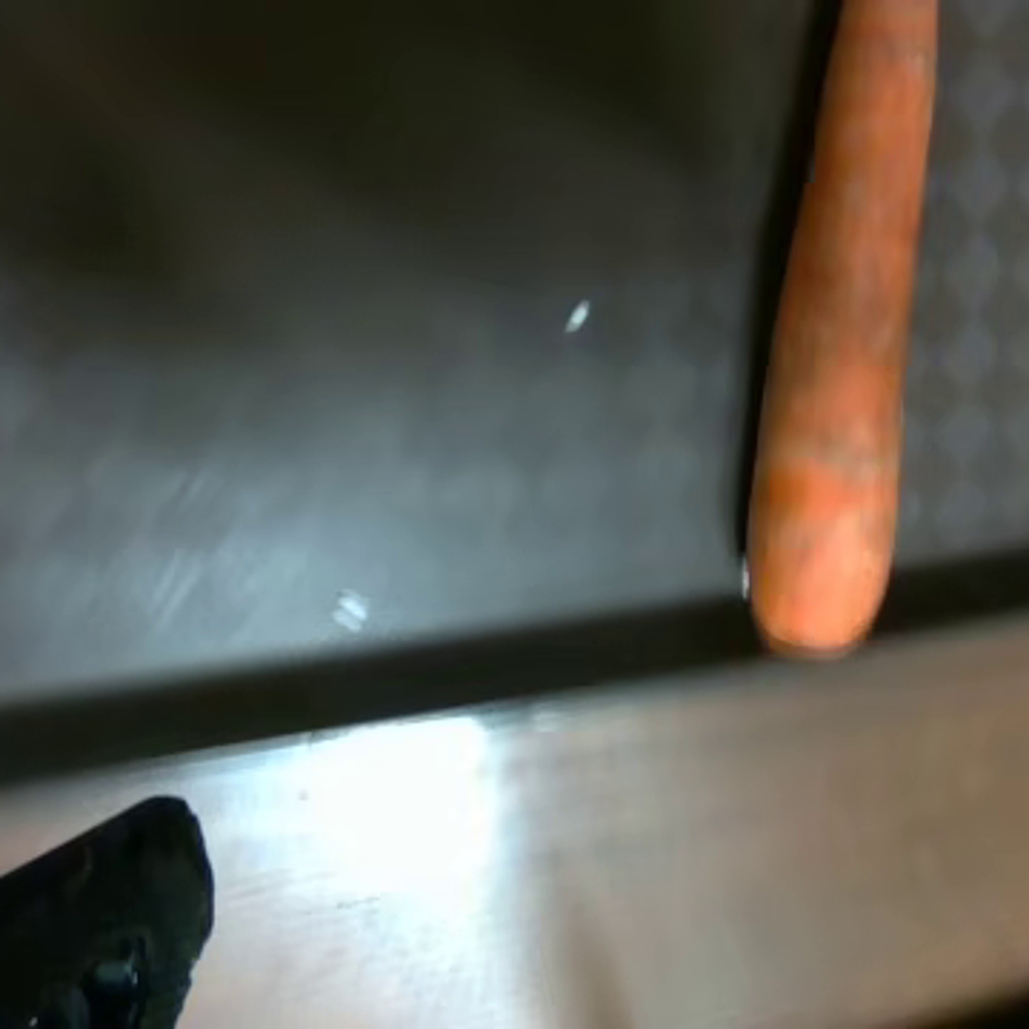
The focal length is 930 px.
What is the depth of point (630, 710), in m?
0.207
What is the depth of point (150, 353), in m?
0.158
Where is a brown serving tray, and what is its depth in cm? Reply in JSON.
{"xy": [247, 304], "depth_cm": 16.0}
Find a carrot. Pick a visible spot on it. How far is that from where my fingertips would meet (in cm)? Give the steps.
Where the fingertips would meet: at (631, 846), depth ≈ 9.5 cm
Carrot: at (833, 418), depth ≈ 16.7 cm
Ahead = object depth - fingertip depth = 16.7 - 9.5 = 7.2 cm
Right of the fingertips ≈ 3.6 cm
Down from the fingertips ≈ -5.1 cm
Total distance = √(ahead² + right² + down²) = √(7.2² + 3.6² + (-5.1)²) = 9.5 cm
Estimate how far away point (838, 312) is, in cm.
16.6
